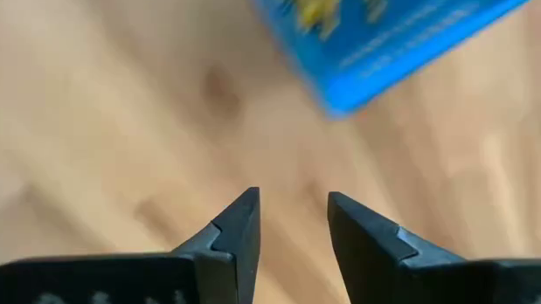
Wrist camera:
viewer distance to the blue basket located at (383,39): 17.1 cm
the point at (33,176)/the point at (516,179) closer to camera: The point at (33,176)
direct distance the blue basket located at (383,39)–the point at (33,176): 25.7 cm
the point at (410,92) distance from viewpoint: 20.6 cm
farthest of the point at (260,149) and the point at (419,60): The point at (260,149)
